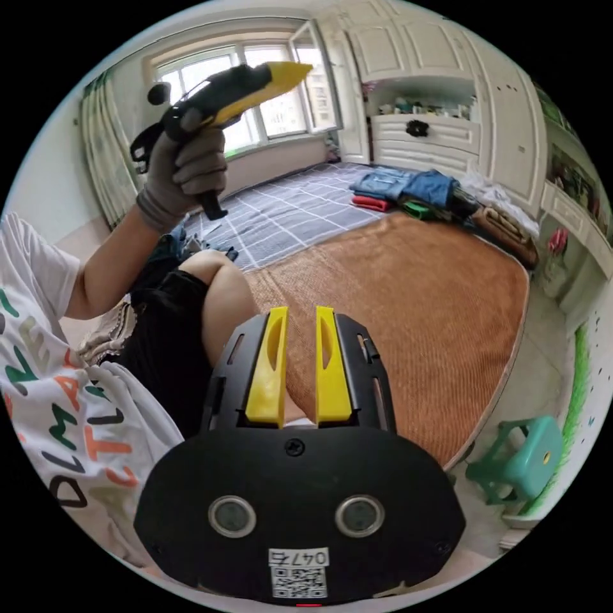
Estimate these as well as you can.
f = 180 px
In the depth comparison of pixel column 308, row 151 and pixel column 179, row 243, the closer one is pixel column 179, row 243.
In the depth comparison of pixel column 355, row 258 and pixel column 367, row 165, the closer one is pixel column 355, row 258.
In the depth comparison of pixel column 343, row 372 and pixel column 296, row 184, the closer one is pixel column 343, row 372.
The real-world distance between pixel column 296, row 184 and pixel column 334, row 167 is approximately 0.6m.
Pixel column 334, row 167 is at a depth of 1.7m.
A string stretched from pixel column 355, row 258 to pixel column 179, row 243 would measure 0.6m.
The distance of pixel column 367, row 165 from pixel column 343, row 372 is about 2.2m.
